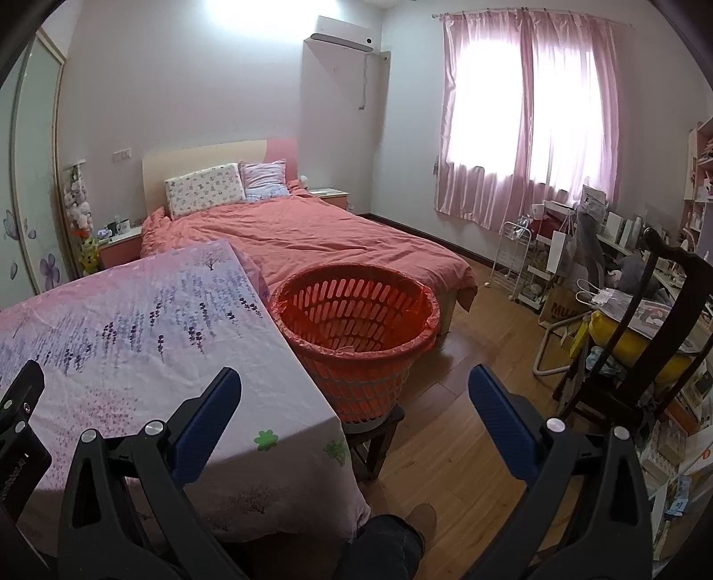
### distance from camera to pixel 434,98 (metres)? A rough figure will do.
2.28 metres

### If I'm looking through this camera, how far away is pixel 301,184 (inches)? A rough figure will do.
100 inches

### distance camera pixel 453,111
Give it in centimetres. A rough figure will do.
213 centimetres

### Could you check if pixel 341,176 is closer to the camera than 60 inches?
no

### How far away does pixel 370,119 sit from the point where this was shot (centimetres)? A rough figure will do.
288 centimetres

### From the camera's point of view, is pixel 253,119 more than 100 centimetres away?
yes

